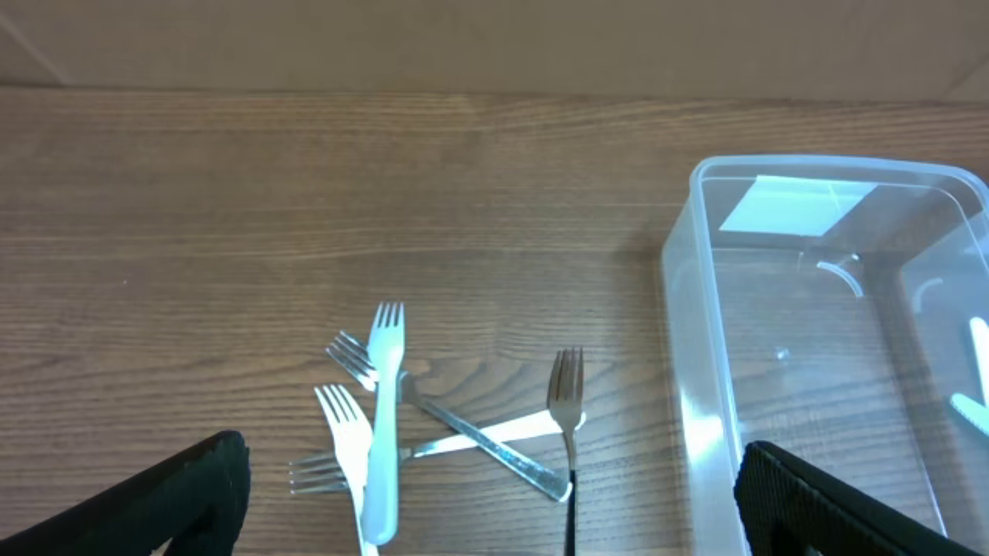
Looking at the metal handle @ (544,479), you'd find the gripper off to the left in this shot.
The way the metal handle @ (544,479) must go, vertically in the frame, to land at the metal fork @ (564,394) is up.
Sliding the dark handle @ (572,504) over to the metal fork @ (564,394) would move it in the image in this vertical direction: up.
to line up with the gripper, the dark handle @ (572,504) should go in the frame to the left.
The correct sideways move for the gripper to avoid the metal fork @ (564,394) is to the left.
